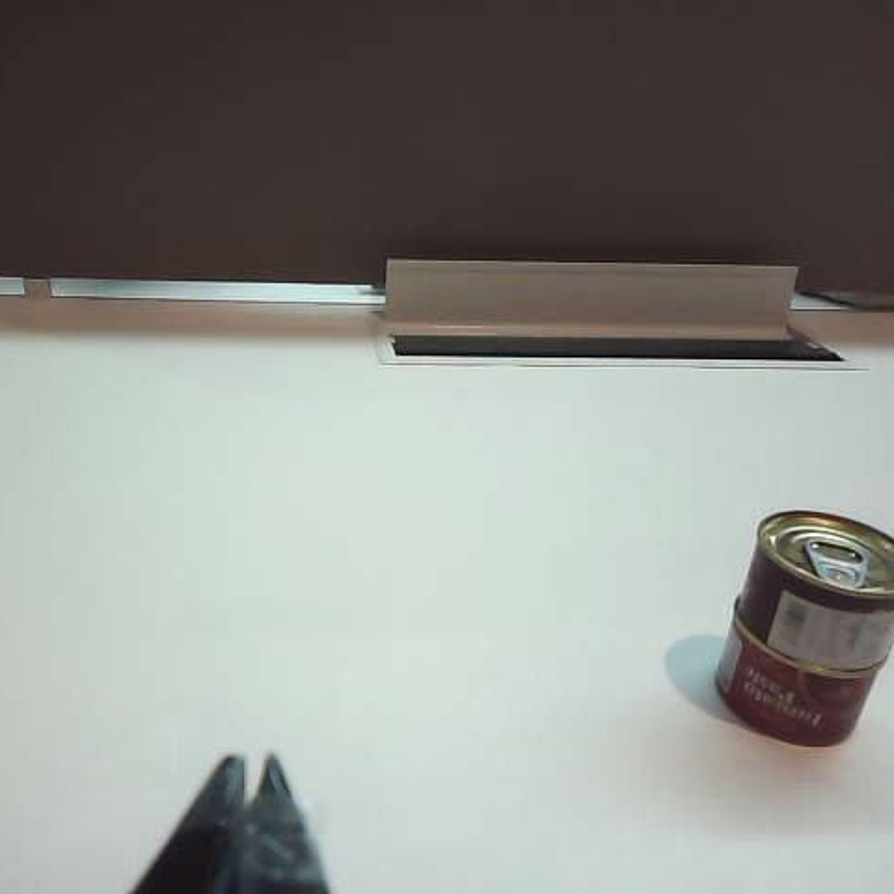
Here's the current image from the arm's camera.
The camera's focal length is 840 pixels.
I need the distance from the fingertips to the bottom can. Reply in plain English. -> About 29.8 cm from the bottom can.
